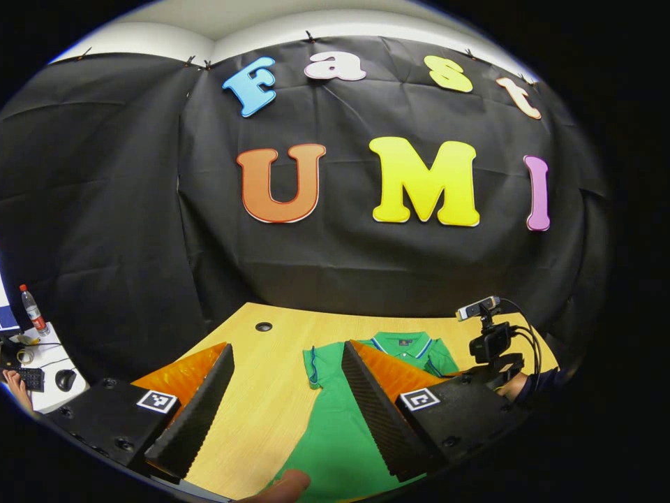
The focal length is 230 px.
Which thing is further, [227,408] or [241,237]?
[241,237]

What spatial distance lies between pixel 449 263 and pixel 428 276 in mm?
87

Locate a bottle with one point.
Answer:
(34, 311)

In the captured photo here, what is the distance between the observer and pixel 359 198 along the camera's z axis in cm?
66.6

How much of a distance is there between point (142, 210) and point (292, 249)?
55.3 centimetres

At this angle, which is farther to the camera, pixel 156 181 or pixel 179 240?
pixel 179 240

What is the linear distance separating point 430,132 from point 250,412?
95.6 cm

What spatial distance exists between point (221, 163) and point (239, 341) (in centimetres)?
69.2

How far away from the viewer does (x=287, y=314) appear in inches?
27.85

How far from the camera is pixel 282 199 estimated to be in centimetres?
69.7

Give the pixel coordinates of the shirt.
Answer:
(336, 433)

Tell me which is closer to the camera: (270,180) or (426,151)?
(426,151)

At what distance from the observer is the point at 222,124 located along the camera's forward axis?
0.661 m

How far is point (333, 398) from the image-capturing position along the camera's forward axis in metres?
0.360

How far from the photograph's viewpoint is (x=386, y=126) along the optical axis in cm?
61.3

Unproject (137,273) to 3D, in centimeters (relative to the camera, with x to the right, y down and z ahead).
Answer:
(-65.7, 8.3, 53.3)

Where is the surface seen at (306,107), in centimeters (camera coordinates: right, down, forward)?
(-6.9, -57.8, 63.7)

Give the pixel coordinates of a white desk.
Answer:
[49,388]

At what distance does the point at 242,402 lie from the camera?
31.2 centimetres

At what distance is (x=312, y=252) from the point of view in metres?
0.712
